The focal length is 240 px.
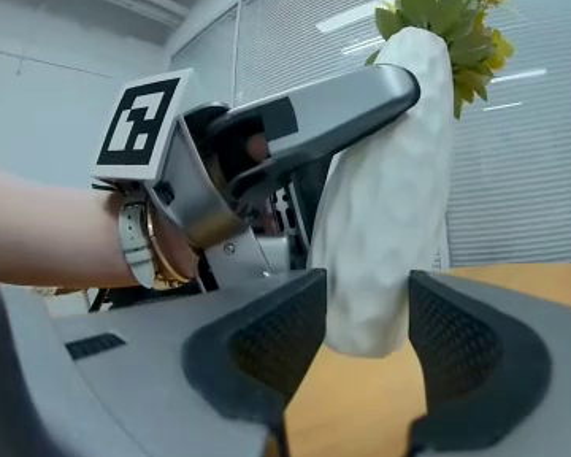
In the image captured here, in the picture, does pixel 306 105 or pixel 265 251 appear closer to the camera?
pixel 306 105

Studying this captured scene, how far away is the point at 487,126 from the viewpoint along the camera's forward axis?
1.732 ft

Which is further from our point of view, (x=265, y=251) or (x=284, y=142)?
(x=265, y=251)

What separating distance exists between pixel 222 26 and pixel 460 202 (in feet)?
6.228

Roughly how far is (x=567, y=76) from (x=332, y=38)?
983 millimetres

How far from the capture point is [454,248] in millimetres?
694

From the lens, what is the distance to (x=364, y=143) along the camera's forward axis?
104 millimetres

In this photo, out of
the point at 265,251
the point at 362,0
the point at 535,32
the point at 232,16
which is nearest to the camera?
the point at 265,251

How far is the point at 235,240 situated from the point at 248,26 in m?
1.667

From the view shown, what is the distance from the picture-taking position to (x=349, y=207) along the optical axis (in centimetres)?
10.8

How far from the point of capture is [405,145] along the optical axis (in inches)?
3.72

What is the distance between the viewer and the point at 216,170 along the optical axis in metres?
0.128

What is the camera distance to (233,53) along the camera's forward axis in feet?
4.293

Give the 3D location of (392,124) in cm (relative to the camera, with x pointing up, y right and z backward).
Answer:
(4.8, 4.9, -9.7)

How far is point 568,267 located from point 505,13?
874mm

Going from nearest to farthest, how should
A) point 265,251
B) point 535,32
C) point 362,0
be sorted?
point 265,251 → point 535,32 → point 362,0

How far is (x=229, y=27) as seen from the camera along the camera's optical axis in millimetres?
1346

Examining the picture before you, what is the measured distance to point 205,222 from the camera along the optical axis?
118 mm

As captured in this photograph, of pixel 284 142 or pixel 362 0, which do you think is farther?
pixel 362 0

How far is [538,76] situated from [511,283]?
2.202 ft

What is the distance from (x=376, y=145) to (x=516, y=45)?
910mm

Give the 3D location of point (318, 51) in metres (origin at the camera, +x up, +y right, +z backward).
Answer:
(0.803, 0.101, -0.909)

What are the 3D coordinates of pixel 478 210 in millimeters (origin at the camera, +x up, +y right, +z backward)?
(24, 612, -616)
